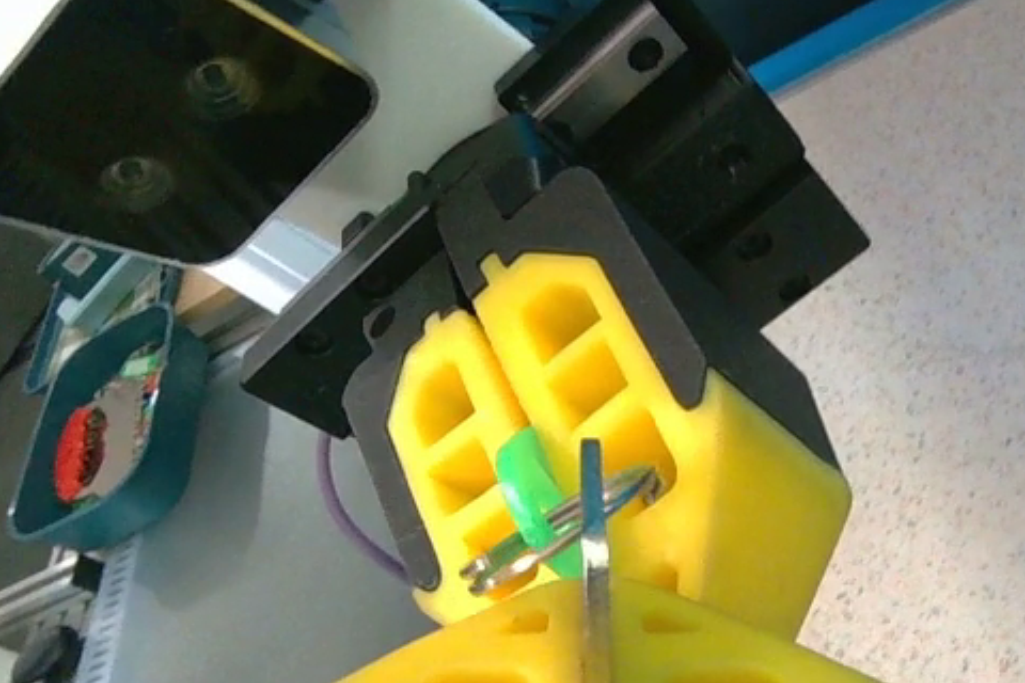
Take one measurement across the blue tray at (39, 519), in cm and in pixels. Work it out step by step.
Actual size ≈ 25.1 cm
Opposite edges: (80, 548), (161, 303)
Size in the image = √((161 − 80)² + (548 − 303)²) = 258 px
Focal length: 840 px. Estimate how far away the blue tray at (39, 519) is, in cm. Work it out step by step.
Depth = focal length × actual size / size in the image = 840 × 25.1 / 258 = 81.7 cm
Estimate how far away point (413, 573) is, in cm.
11.5
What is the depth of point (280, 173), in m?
0.127
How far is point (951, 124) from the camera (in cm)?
59.2
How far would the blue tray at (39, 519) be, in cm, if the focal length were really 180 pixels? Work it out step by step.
Depth = focal length × actual size / size in the image = 180 × 25.1 / 258 = 17.5 cm
